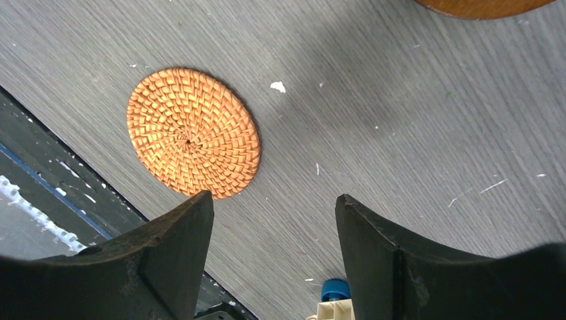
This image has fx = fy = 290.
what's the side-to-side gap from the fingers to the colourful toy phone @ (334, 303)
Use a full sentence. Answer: To be in line with the colourful toy phone @ (334, 303), the fingertips should slide 5.1 cm right.
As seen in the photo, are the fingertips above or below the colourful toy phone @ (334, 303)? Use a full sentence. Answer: In the photo, the fingertips are above the colourful toy phone @ (334, 303).
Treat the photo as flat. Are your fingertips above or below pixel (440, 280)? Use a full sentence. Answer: In the photo, the fingertips are above pixel (440, 280).
